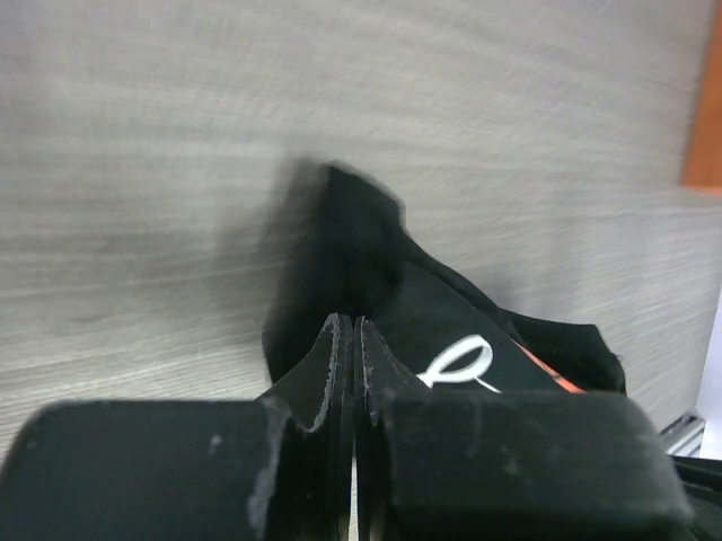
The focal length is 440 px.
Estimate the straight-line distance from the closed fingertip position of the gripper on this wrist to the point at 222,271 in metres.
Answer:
0.075

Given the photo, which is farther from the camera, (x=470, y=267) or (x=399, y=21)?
(x=470, y=267)

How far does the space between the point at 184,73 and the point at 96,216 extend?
0.210ft

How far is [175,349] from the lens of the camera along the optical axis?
0.613ft

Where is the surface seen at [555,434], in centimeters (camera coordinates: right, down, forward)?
(1.4, 1.2, 3.2)

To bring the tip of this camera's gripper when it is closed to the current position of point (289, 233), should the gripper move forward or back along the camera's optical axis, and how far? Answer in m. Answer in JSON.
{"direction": "forward", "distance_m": 0.060}

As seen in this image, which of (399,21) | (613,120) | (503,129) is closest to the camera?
(399,21)

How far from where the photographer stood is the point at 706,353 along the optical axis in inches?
24.80

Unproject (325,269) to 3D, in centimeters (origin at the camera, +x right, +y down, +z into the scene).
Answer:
(-1.8, -0.2, 22.2)

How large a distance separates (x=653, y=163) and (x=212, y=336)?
0.435 metres

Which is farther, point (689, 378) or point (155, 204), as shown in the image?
point (689, 378)

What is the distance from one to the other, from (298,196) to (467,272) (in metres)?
0.132

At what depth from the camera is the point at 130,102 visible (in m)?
0.161

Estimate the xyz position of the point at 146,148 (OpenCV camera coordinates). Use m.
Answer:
(-0.082, -0.047, 0.167)

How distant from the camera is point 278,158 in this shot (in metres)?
0.199

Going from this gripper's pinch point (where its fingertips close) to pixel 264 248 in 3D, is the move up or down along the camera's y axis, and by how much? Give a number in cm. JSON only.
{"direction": "up", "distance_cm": 2.9}

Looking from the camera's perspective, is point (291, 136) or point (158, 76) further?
point (291, 136)

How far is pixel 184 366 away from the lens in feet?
0.625

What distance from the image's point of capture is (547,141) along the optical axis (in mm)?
315

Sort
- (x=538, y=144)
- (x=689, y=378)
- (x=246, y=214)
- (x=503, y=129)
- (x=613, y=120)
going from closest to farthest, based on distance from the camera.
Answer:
(x=246, y=214) < (x=503, y=129) < (x=538, y=144) < (x=613, y=120) < (x=689, y=378)

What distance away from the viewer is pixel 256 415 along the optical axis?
1.31 inches

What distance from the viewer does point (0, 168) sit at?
143 mm

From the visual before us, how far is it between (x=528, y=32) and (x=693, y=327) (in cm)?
49.6

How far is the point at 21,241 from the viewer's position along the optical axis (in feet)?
0.491

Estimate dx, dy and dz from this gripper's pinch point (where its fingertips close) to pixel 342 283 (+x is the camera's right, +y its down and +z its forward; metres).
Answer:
(-0.007, -0.013, 0.076)
